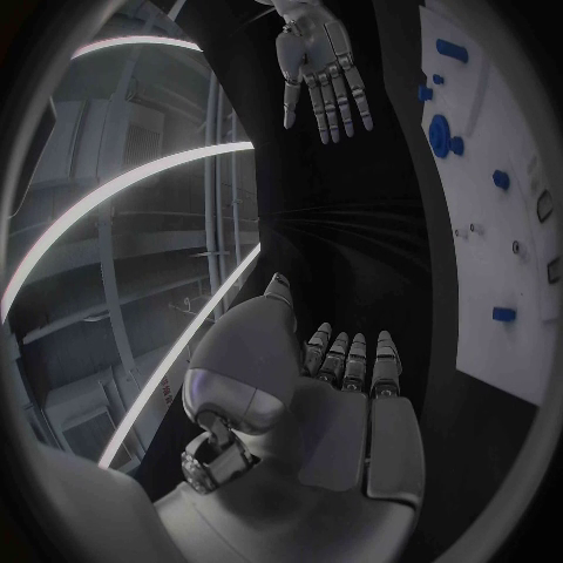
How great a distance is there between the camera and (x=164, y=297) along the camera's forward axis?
6.149 feet

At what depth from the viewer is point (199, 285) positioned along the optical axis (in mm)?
2253

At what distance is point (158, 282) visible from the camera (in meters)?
1.704

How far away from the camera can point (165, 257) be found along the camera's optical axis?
1.752 metres

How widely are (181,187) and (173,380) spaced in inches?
87.97

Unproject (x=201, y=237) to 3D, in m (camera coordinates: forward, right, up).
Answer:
(1.958, -1.111, 0.481)

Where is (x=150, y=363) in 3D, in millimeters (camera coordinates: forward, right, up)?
(1693, -1877, -908)

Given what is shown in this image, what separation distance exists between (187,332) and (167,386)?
1.272m

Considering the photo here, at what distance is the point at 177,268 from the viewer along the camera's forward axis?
1902mm

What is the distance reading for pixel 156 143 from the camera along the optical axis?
1.419m

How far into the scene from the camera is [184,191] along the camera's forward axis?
6.097ft

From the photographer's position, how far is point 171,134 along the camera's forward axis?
1.572 metres

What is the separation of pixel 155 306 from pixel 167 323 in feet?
0.870

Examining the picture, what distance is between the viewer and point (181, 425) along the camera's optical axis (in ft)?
2.121

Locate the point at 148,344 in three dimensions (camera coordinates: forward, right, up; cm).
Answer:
(172.0, -190.8, -69.6)
